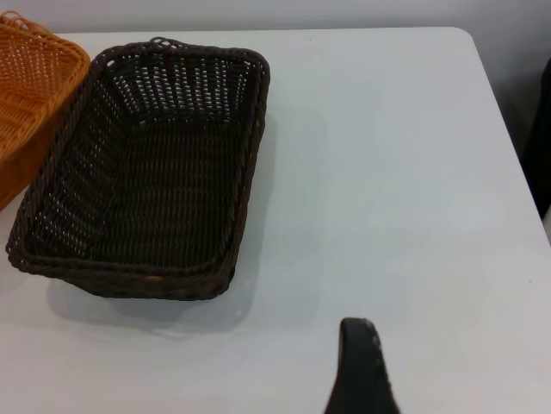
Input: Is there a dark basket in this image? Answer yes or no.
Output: Yes
